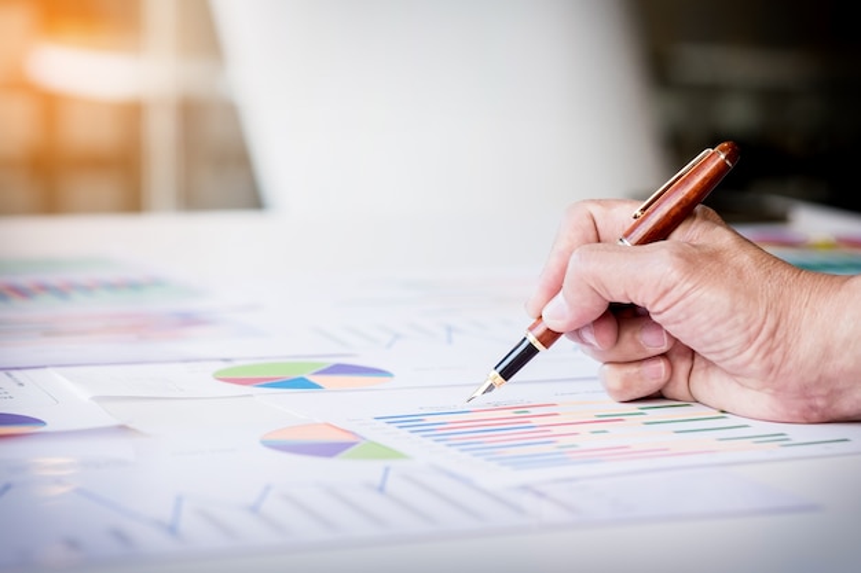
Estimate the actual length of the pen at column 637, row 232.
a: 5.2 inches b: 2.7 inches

a

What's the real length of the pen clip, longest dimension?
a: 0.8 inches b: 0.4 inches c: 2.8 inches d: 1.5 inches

d

